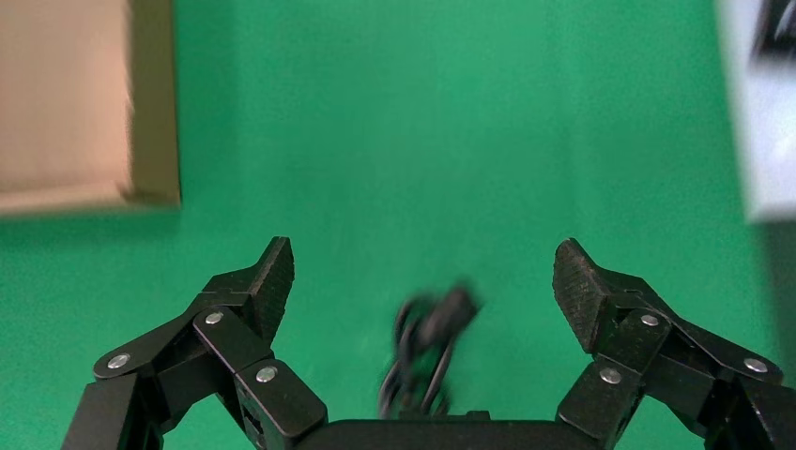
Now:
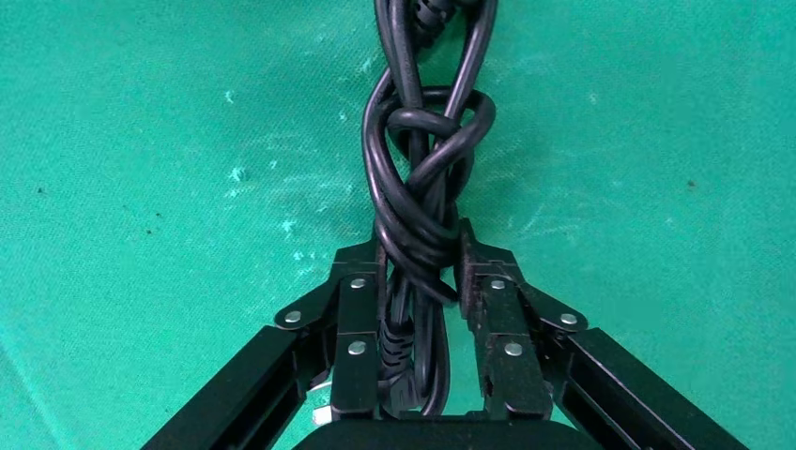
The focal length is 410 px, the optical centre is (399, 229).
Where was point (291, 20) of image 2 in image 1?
[355, 327]
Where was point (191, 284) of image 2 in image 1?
out of view
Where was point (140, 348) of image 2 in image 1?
out of view
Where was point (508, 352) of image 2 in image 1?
on the gripper
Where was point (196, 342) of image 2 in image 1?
out of view
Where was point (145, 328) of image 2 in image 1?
out of view
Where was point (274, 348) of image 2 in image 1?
on the gripper
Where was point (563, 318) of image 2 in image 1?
on the gripper
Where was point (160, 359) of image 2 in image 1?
out of view
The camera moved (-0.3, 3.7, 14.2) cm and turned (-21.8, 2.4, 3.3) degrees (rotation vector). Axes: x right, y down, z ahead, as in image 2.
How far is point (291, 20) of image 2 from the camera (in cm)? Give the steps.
In image 1: (355, 327)
Lens distortion: small
Without the rotation = (355, 327) rotated by (21.8, -2.4, -3.3) degrees = (339, 172)
Disparity in y = 172 - 20 = 152 px
Pixels from centre = 172 - 229 = -57 px
Depth = (focal length · move down - pixels from centre · move ahead) / disparity = (410 · 3.7 - (-57) · 14.2) / 152 = (1517 - (-809.4)) / 152 = 2326.4 / 152 = 15.3 cm
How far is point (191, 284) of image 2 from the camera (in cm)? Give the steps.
In image 1: out of view, so can't triangulate
Depth ≈ 19.1 cm
